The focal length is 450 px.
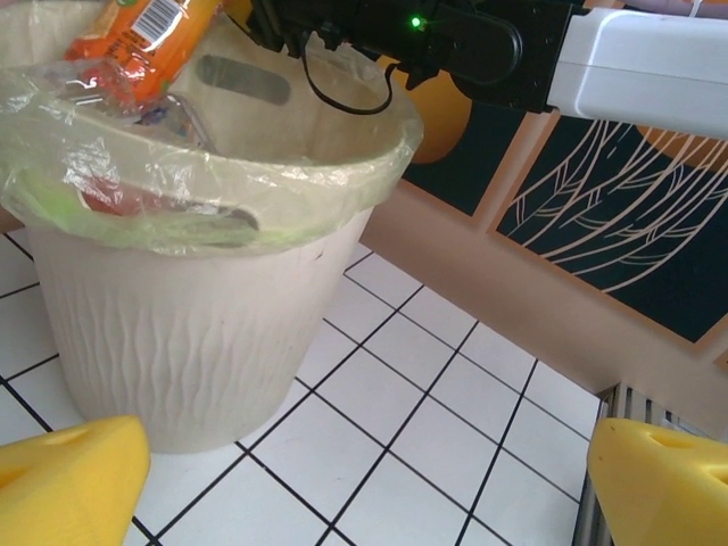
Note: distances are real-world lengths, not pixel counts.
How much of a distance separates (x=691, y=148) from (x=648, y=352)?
28.5 cm

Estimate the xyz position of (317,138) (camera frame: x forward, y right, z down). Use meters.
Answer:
(0.423, -0.041, -0.129)

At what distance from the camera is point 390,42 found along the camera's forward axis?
295 mm

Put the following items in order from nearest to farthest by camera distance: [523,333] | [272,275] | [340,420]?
[272,275] < [340,420] < [523,333]

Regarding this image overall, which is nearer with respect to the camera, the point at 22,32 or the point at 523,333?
the point at 22,32

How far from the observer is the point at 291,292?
294 millimetres

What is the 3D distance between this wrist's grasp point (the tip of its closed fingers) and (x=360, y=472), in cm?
37.5

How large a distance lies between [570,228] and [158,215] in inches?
22.76

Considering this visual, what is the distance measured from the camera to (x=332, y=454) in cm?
44.0

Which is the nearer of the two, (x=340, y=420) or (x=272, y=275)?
(x=272, y=275)

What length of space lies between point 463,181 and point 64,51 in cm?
52.4

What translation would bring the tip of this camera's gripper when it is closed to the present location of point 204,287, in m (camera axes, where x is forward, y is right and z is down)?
(0.164, -0.092, -0.028)

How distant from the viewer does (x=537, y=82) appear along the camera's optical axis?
26.1 centimetres

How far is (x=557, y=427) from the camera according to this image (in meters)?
0.563

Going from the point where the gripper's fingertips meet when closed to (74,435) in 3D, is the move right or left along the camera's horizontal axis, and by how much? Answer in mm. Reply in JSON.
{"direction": "left", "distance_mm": 54}

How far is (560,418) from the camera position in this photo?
0.577 meters

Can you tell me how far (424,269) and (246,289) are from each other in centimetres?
53.8

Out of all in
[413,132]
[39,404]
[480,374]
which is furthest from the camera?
[480,374]

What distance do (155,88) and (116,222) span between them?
147 mm

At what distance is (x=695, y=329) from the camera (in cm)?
60.0

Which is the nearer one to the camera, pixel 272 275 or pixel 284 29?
pixel 272 275

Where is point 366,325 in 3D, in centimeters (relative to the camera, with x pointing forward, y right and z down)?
(59.9, 0.7, 6.7)

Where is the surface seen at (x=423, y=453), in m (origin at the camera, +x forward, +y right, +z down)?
(0.473, 0.065, 0.187)

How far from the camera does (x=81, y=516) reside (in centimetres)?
7.3

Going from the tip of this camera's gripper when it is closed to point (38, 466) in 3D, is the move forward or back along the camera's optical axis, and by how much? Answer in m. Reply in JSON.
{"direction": "back", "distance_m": 0.025}

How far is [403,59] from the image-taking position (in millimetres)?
301

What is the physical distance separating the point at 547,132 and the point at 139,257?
21.74 inches
